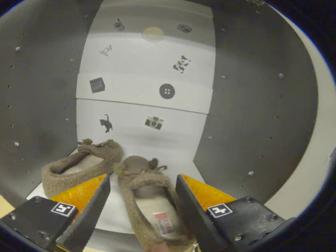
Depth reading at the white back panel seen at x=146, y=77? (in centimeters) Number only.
33.0
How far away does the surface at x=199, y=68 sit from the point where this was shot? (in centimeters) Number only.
34.2
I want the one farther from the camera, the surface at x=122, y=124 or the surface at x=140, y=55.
surface at x=122, y=124
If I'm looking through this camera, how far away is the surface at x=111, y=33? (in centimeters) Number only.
26.3
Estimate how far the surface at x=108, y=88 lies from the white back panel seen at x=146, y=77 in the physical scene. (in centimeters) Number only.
10.9
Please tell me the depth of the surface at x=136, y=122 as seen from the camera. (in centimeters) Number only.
36.7
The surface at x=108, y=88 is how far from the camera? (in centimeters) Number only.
32.2
